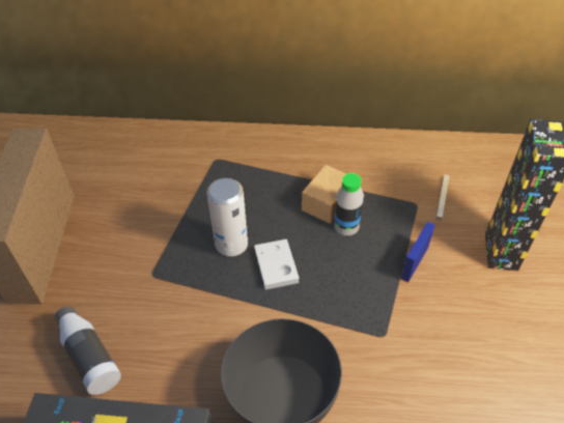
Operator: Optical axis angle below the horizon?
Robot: 49 deg.
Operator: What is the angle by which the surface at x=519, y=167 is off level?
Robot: 90 deg.
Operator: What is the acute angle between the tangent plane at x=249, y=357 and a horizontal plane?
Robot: 70 deg.
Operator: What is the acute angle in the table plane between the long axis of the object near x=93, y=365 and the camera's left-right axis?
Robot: 55 deg.
